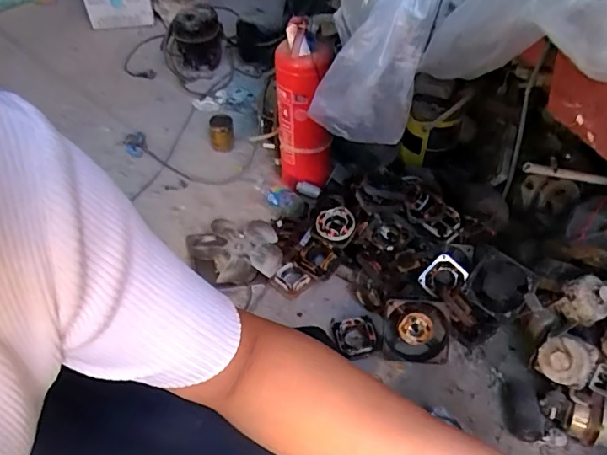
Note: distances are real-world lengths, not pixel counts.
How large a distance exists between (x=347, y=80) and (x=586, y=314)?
23.00 inches

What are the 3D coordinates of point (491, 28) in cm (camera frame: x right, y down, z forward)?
(19.6, -20.8, 53.0)

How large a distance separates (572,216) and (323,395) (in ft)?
3.02

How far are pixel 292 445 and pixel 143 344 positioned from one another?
0.13 meters

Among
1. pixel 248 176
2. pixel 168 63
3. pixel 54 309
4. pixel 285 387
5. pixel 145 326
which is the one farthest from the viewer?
pixel 168 63

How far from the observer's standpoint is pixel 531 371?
35.06 inches

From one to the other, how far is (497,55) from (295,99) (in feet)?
1.81

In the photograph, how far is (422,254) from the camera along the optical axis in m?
0.97

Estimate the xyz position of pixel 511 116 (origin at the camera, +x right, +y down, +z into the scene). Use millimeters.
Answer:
(527, -280, 1284)

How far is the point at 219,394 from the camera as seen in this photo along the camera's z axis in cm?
34.9

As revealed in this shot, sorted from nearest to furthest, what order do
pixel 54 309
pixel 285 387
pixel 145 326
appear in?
1. pixel 54 309
2. pixel 145 326
3. pixel 285 387

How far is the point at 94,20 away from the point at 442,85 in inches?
52.03

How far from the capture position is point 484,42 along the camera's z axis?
1.806 feet

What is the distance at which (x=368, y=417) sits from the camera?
1.062 ft

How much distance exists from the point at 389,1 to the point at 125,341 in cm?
54.0

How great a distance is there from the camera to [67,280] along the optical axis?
0.22 metres

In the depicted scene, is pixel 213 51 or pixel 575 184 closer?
pixel 575 184

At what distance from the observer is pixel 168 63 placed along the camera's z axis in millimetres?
1588

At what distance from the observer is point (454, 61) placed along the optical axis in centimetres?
62.6

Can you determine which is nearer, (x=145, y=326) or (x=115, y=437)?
(x=145, y=326)

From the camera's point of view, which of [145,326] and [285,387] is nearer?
[145,326]

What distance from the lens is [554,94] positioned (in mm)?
568

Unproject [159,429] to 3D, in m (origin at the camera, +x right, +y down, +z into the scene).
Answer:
(-0.119, 0.166, 0.401)
